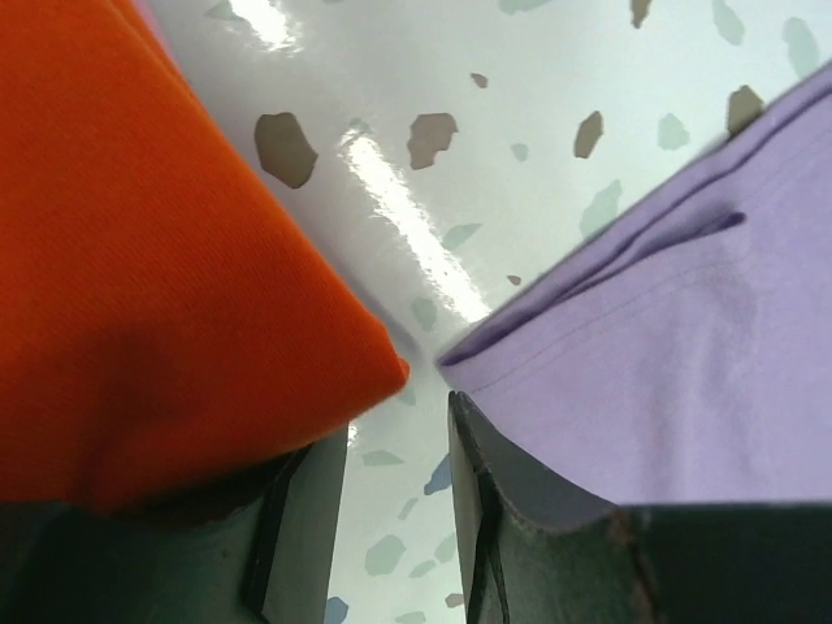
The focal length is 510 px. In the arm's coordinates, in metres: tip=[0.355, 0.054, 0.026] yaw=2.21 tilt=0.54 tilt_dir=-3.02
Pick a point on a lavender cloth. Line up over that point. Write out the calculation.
Lavender cloth: pixel (659, 369)
Going straight down, the gripper lands at: (383, 374)
Offset right in the picture ≈ 0.110 m
Offset up in the picture ≈ -0.015 m
Picture right, in the arm's axes = (cos(yaw), sin(yaw)) = (cos(2.21), sin(2.21)) = (-0.597, 0.803)
Picture up, in the arm's axes = (-sin(yaw), cos(yaw)) = (-0.803, -0.597)
Move = offset right × picture right + offset up × picture up = 0.110 × (-0.597, 0.803) + (-0.015) × (-0.803, -0.597) = (-0.054, 0.097) m
Goal = tip + move = (0.355, 0.054) + (-0.054, 0.097) = (0.301, 0.151) m
Length of the move = √((-0.054)² + 0.097²) = 0.111 m
Lined up already (within 0.02 m)? 0.111 ≥ 0.02, so no
